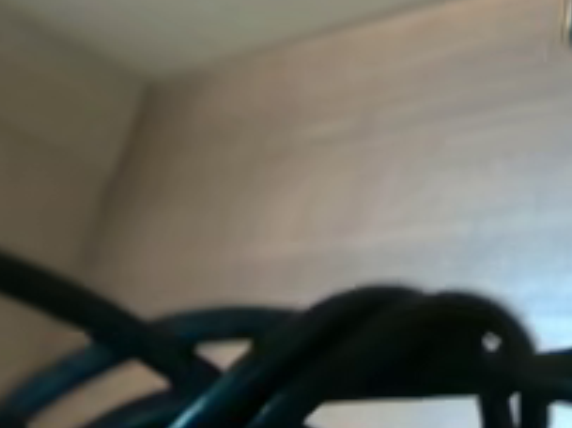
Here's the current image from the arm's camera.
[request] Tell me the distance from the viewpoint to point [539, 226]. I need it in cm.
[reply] 51.8 centimeters
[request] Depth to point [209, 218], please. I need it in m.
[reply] 0.830 meters
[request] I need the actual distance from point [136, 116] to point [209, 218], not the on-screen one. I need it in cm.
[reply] 25.8 centimeters
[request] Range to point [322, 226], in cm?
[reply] 68.9 centimeters
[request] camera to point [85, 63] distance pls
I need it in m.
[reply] 1.006 meters
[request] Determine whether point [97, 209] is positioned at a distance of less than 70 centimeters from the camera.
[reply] nope
